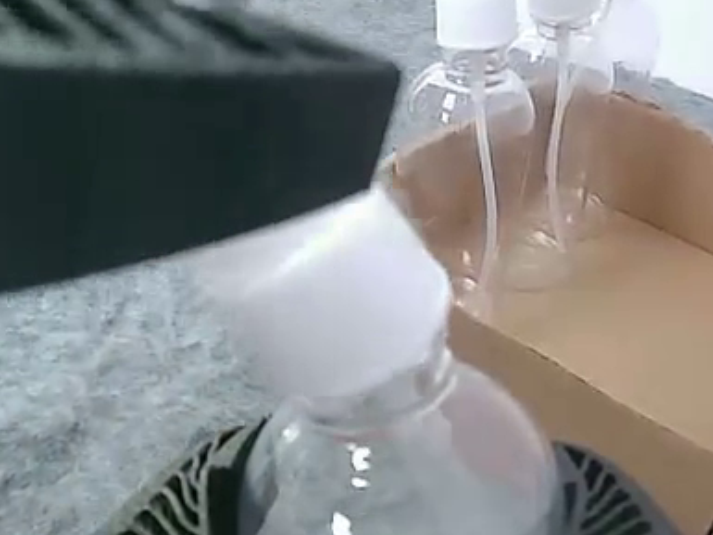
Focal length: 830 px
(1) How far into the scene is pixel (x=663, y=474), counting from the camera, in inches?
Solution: 8.0 inches
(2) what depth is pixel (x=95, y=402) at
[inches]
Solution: 10.7 inches
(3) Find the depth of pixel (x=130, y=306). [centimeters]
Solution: 30.6 centimeters
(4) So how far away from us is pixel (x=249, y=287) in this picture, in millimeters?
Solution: 89 millimeters
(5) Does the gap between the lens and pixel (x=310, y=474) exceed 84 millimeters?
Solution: Yes
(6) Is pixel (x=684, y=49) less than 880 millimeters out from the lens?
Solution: Yes
